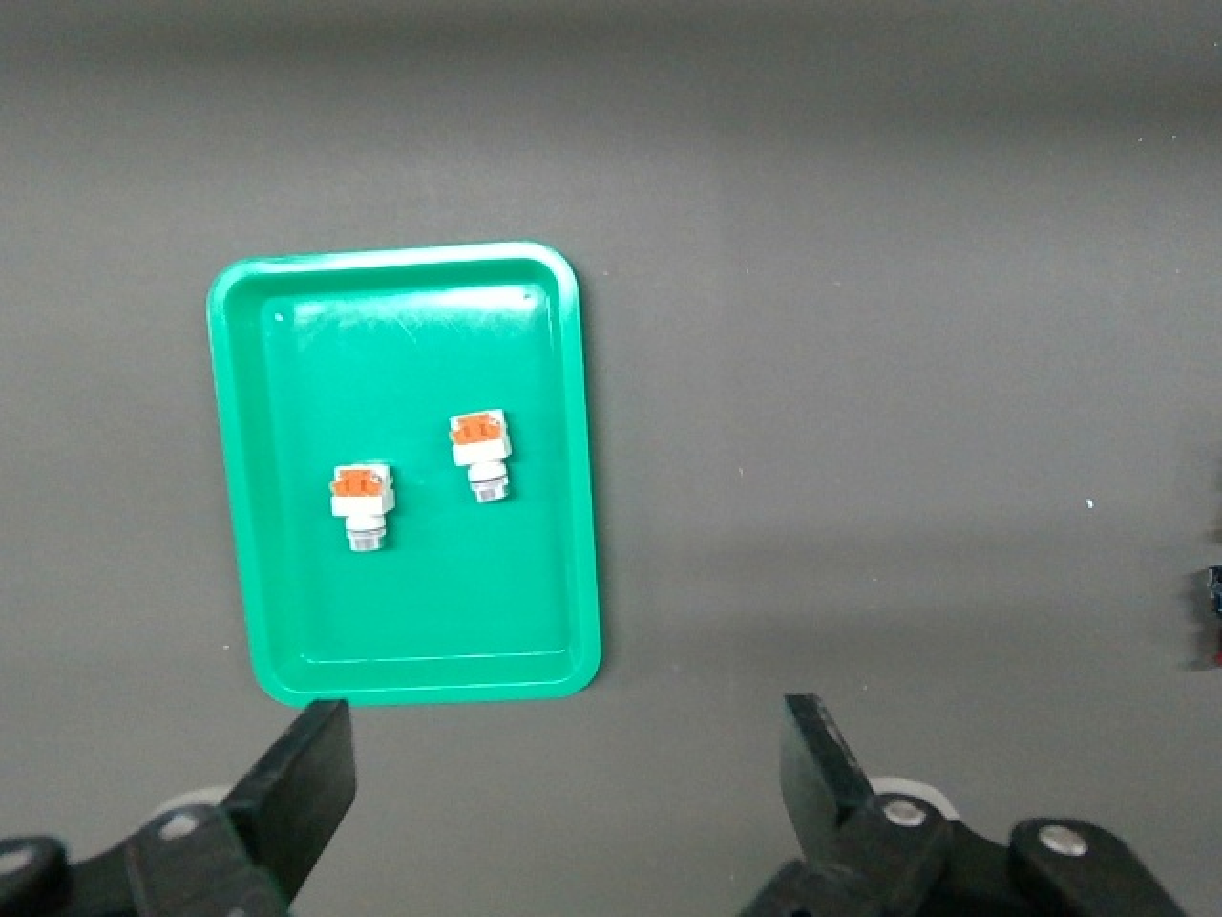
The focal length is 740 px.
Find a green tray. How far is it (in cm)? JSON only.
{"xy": [350, 358], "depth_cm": 55.1}
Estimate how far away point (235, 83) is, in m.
0.526
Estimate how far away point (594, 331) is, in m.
0.544
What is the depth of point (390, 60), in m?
0.521
